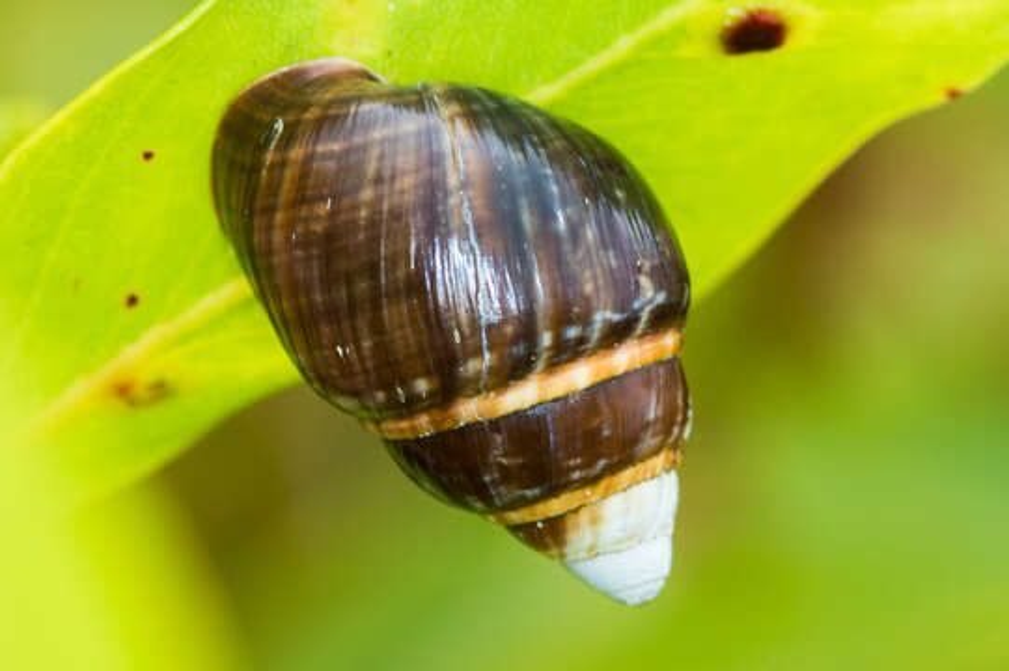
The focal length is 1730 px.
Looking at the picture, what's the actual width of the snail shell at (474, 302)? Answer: 1.1cm.
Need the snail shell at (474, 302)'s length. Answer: 1.8cm.
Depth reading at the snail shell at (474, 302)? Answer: 5.1cm.
